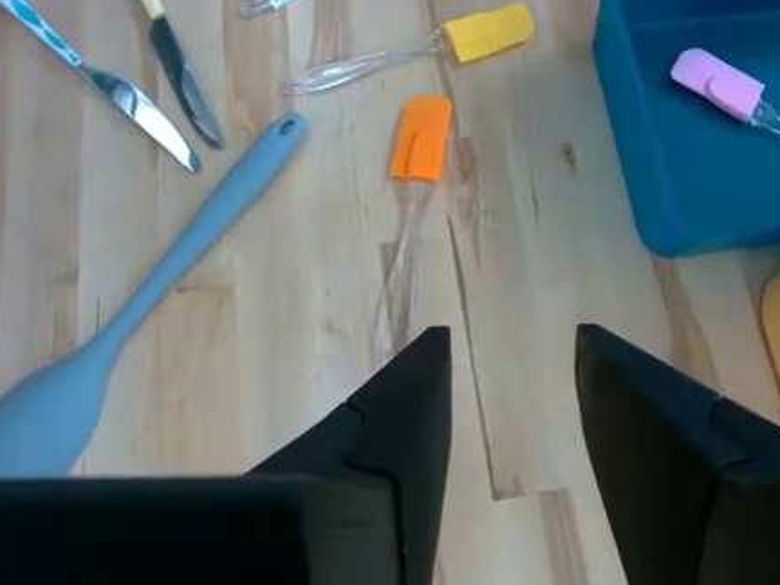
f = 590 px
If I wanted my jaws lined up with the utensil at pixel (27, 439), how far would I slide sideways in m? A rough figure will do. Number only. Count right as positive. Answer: -0.25
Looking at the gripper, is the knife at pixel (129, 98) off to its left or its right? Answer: left
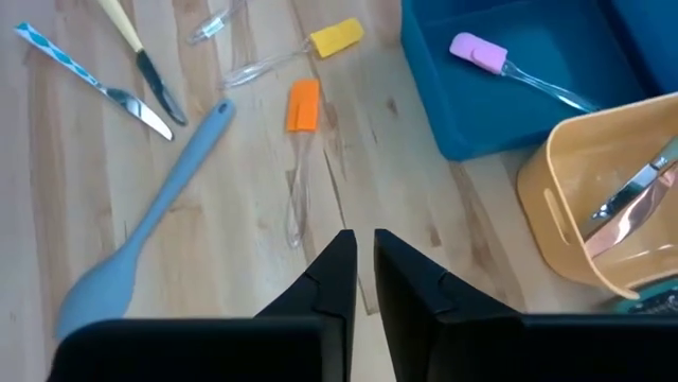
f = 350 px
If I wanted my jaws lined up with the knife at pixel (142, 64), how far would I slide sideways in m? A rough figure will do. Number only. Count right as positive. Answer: -0.23
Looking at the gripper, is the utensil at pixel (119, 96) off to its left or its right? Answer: left
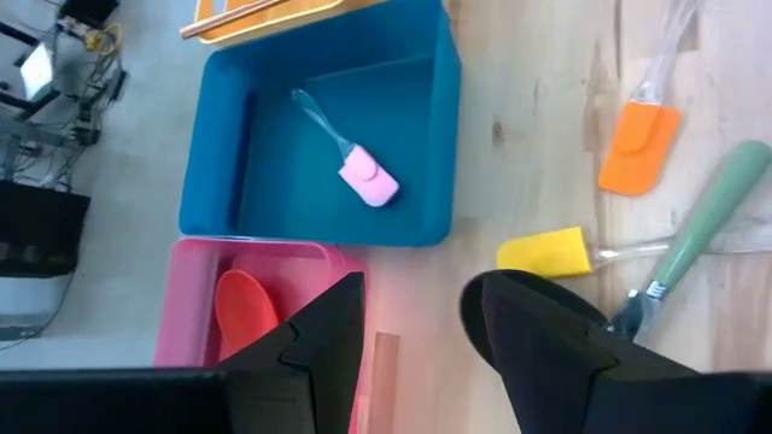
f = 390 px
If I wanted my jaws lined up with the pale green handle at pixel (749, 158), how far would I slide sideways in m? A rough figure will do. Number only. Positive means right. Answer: +0.19
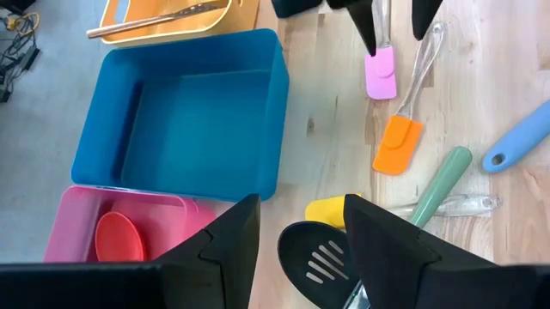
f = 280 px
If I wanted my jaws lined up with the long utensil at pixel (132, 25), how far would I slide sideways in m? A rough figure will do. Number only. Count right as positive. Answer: -0.20
